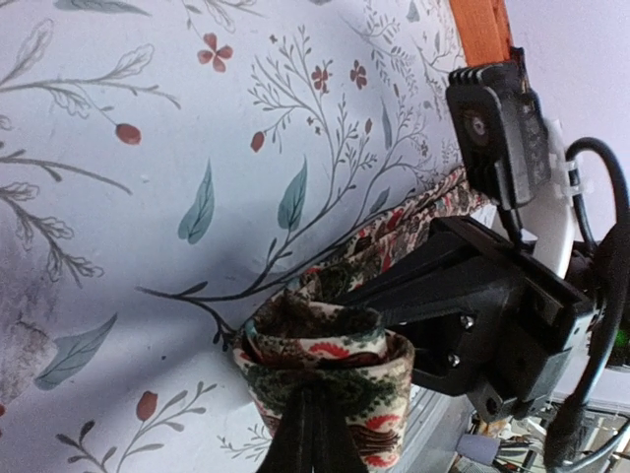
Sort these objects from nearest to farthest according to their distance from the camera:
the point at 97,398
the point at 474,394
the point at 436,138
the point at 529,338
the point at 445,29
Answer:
the point at 97,398, the point at 529,338, the point at 474,394, the point at 436,138, the point at 445,29

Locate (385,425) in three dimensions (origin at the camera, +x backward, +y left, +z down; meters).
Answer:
(-0.087, -0.022, 0.058)

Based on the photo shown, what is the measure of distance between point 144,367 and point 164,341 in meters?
0.011

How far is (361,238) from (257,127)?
0.084 metres

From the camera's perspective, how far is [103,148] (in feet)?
0.252

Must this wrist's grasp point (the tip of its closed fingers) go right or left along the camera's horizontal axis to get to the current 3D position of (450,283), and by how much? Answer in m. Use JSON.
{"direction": "right", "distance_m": 0.054}

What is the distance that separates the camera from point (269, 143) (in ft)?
0.408

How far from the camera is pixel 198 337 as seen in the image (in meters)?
0.107

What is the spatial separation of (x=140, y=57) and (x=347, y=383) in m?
0.110

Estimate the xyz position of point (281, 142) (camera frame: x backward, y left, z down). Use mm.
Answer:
(-129, 12, -35)

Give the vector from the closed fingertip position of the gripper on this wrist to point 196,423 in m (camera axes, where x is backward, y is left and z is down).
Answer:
(-0.013, 0.043, 0.019)

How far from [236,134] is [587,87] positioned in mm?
748

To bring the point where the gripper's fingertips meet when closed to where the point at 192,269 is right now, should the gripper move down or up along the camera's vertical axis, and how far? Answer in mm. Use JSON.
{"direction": "up", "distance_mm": 40}

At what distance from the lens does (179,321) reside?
0.100 metres

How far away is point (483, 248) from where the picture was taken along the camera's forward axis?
0.133 m

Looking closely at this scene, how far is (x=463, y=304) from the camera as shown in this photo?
116mm

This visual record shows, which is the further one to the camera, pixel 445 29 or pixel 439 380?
pixel 445 29

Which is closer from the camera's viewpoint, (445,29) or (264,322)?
(264,322)

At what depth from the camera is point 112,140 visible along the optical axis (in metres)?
0.079

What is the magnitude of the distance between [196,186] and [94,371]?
6.5cm

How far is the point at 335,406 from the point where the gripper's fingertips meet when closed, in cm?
1.7

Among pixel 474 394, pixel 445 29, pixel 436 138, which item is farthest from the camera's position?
pixel 445 29

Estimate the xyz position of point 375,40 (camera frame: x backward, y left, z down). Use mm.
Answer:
(-181, -39, -116)

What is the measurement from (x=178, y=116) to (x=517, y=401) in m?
0.168

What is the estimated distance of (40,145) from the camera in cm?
6.3

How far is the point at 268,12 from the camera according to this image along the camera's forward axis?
115 mm
